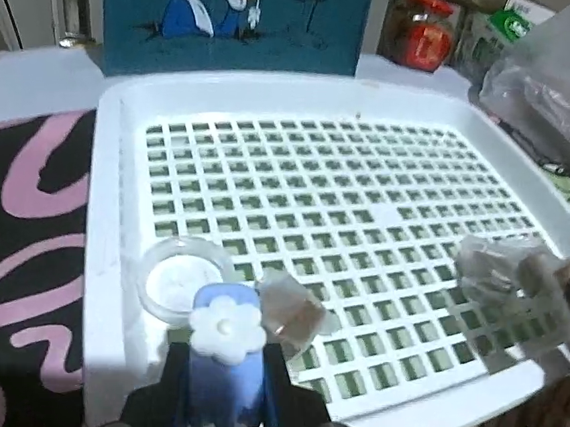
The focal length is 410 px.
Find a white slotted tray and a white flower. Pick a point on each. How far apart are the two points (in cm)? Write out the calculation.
White slotted tray: at (351, 186), depth ≈ 24.2 cm
White flower: at (229, 332), depth ≈ 11.2 cm
Gap in the image plane ≈ 9.7 cm
Depth gap = 24.2 - 11.2 = 13.0 cm
Distance = sqrt(gap in the image plane^2 + depth gap^2) = sqrt(9.7^2 + 13.0^2) = 16.2 cm
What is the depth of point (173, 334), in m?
0.17
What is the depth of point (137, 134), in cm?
25.8
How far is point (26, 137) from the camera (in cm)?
26.0
